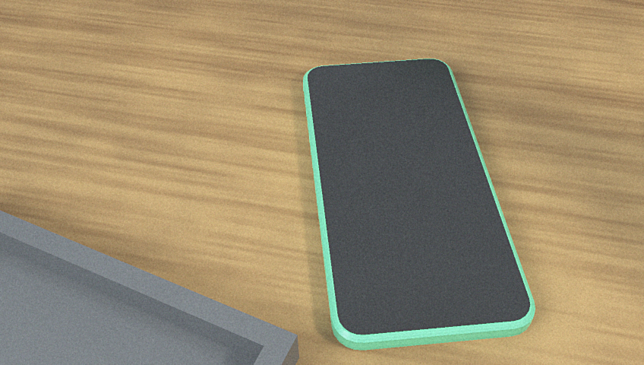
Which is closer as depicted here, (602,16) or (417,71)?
(417,71)

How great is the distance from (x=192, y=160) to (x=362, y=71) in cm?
8.7

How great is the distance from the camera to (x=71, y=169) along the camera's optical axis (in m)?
0.28

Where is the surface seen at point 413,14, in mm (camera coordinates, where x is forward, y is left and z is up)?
(348, -48, 88)

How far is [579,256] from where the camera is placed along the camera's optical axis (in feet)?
0.80

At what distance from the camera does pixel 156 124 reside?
0.29 meters

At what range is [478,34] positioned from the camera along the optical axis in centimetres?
33.6

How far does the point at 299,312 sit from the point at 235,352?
2.6cm

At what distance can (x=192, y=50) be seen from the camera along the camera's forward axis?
329 millimetres

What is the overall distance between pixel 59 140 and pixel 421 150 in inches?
6.08

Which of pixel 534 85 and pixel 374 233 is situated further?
pixel 534 85

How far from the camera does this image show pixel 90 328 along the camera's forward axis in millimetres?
224

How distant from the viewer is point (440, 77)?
0.30 metres

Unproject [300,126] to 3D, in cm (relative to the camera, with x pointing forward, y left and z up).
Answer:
(29.3, 0.9, 2.4)

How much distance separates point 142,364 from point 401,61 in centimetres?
17.6

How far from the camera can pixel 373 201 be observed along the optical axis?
25.3cm

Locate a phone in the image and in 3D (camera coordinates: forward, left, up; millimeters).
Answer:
[408,210], at (250, -32, -10)

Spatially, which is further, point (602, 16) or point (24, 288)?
point (602, 16)
